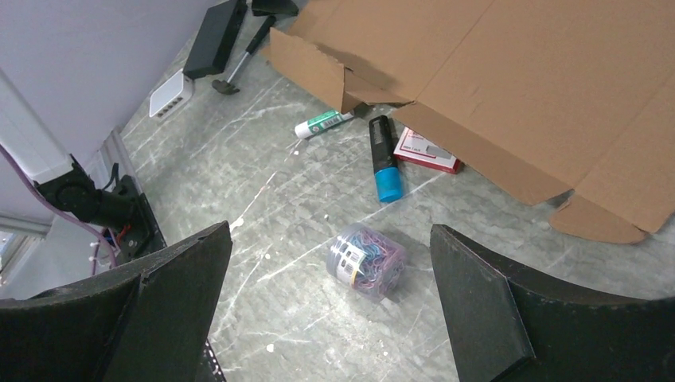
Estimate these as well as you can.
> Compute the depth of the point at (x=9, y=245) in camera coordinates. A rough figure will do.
The camera is 91 centimetres from the point at (x=9, y=245).
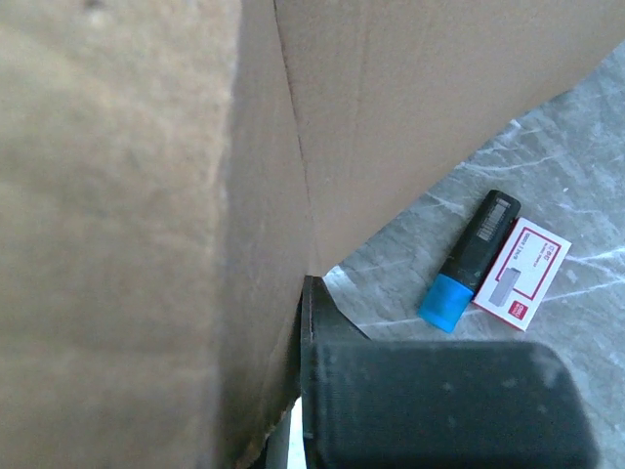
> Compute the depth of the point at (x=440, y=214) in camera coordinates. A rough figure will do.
The camera is 31 centimetres from the point at (x=440, y=214).
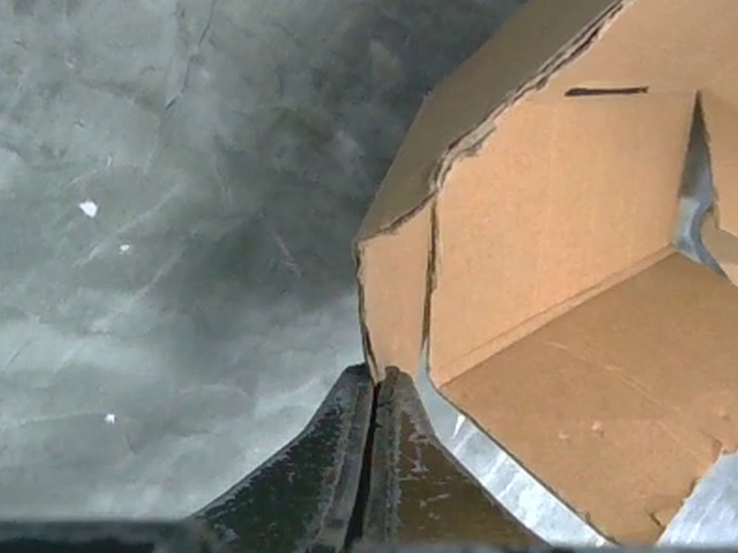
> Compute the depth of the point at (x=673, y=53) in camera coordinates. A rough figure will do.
The camera is 22 centimetres from the point at (x=673, y=53).
